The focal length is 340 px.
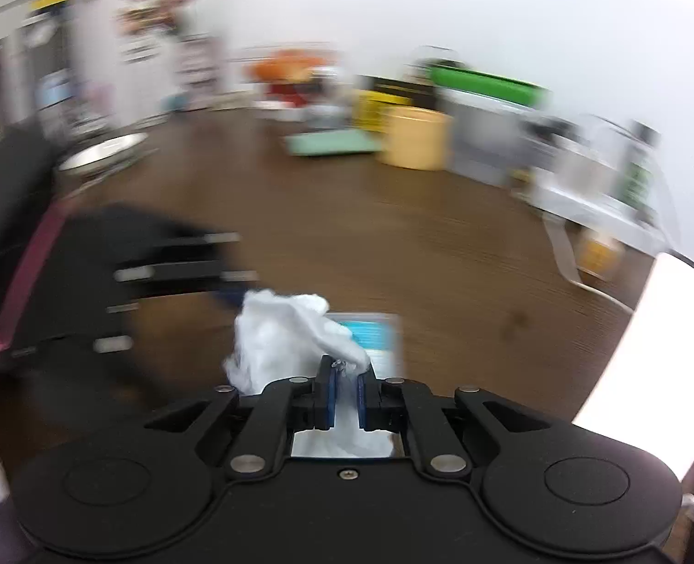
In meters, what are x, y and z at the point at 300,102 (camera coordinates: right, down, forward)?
(-0.102, -0.395, 0.674)

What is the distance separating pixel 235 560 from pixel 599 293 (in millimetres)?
353

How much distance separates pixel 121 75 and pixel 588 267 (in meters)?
2.25

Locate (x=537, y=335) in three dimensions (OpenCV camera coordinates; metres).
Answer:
(0.148, 0.042, 0.233)

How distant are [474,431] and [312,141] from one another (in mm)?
511

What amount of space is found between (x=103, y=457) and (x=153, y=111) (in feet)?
3.45

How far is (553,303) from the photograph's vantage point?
0.26 m

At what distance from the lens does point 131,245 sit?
153 millimetres

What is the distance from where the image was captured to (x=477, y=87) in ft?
1.23

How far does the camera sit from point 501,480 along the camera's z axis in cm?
4.6

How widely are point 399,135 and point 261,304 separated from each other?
384 mm

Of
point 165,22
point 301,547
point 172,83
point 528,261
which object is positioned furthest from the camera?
point 172,83

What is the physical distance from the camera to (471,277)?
0.940 ft

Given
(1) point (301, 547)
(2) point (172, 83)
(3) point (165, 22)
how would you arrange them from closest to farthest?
1. (1) point (301, 547)
2. (3) point (165, 22)
3. (2) point (172, 83)

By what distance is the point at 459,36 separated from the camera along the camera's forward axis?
480 mm

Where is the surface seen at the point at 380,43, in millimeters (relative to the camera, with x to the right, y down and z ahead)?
(70, -494, 579)

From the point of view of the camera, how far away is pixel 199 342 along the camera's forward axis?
0.746ft

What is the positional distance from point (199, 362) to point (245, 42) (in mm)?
947

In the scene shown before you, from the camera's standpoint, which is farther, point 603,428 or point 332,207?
point 332,207

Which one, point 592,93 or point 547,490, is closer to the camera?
point 547,490

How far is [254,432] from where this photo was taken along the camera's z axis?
6.6 centimetres

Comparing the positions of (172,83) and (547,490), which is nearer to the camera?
(547,490)

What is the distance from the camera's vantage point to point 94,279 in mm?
132
